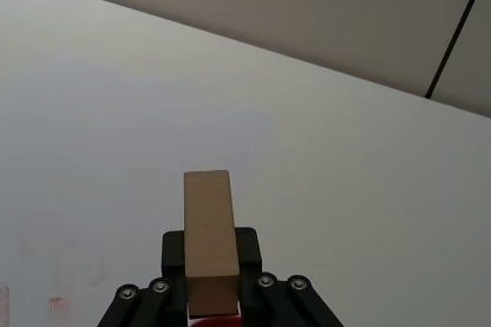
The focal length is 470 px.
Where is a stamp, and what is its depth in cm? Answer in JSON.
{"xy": [210, 236], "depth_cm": 15.9}
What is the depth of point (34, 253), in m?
0.261
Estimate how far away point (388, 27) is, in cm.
45.4
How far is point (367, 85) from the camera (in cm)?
44.7
